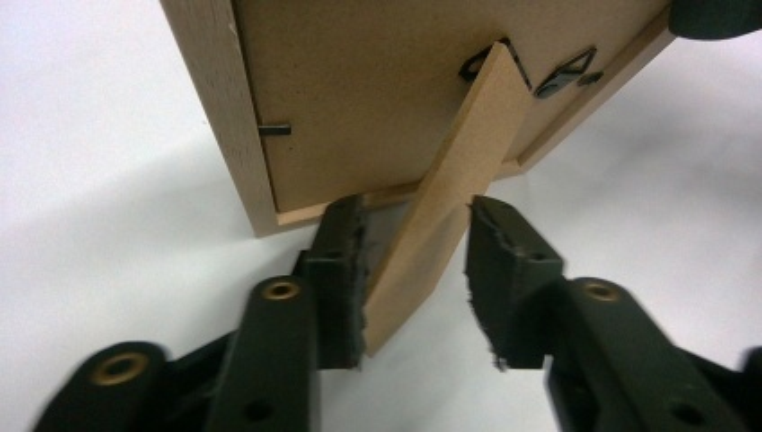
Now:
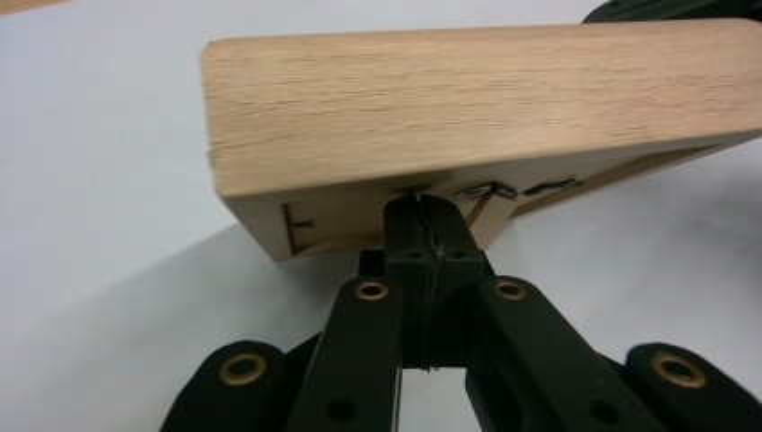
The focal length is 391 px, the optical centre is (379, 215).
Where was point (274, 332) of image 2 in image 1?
hidden
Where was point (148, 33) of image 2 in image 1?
out of view
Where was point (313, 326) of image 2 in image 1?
hidden
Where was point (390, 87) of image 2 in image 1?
out of view
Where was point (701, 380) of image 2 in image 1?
on the gripper
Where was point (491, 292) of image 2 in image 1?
on the gripper
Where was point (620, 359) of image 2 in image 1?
hidden
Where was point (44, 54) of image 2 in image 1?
out of view
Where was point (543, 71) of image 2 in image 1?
out of view
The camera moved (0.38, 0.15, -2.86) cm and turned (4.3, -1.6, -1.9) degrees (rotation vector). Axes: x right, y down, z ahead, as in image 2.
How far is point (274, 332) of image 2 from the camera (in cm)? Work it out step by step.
Same point in image 1: hidden, so can't triangulate
Depth by eye ≈ 15.4 cm
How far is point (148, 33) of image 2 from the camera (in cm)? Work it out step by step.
Same point in image 1: out of view, so can't triangulate
Depth by eye ≈ 24.8 cm
